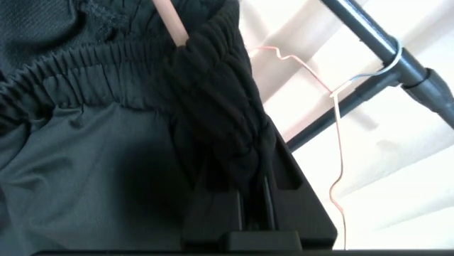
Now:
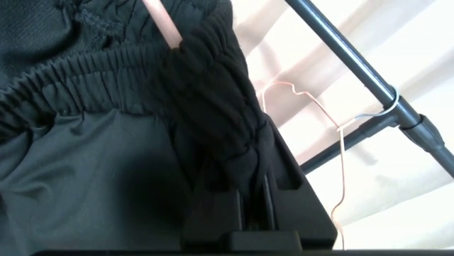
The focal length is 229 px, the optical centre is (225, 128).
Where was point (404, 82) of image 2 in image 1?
[407, 33]
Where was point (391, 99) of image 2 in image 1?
[393, 54]
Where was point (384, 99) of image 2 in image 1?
[383, 55]
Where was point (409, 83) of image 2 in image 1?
[412, 34]
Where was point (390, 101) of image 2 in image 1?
[391, 55]
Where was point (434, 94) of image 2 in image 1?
[442, 45]
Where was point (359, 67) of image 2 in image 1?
[353, 18]
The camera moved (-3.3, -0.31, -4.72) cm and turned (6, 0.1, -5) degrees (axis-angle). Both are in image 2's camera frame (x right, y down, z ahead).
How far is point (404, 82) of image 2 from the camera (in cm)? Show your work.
Same point in image 1: (407, 33)
Lens distortion: small
Corrected for the turn = (407, 33) rotated by (-6, -0.1, 5) degrees = (407, 75)
Shift in y = 75 - 82 = -7 px, too small to triangulate
Estimated depth ≈ 48.8 cm
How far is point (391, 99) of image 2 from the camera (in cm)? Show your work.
Same point in image 1: (393, 54)
Lens distortion: small
Corrected for the turn = (393, 54) rotated by (-6, -0.1, 5) degrees = (393, 94)
Shift in y = 94 - 99 = -5 px, too small to triangulate
Estimated depth ≈ 38.0 cm
